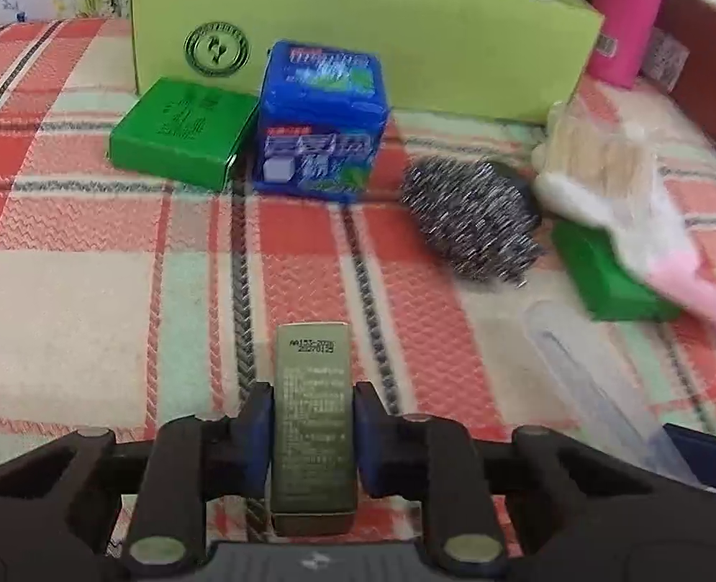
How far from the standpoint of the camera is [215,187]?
0.775 feet

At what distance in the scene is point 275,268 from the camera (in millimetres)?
217

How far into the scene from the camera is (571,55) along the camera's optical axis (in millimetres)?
295

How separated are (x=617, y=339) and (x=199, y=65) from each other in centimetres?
26.0

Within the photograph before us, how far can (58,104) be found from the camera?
10.25 inches

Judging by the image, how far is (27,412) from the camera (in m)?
0.153

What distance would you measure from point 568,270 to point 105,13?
0.396 meters

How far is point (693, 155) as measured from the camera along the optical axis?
0.380 m

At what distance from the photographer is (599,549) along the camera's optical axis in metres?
0.060

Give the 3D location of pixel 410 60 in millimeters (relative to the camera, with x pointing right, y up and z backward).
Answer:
(32, 132, -287)

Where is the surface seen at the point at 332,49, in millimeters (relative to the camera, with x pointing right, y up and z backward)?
(-11, 114, -235)

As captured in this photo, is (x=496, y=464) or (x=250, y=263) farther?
(x=250, y=263)

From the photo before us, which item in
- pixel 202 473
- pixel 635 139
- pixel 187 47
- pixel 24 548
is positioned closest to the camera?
pixel 24 548

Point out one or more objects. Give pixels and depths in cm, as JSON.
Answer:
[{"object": "small olive-gold rectangular box", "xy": [313, 411], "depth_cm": 13.3}, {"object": "open light-green cardboard box", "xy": [358, 16], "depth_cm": 25.9}]

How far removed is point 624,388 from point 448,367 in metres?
0.086

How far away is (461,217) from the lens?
22.7 centimetres

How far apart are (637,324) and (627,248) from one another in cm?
4.0

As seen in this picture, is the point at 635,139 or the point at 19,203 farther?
the point at 635,139
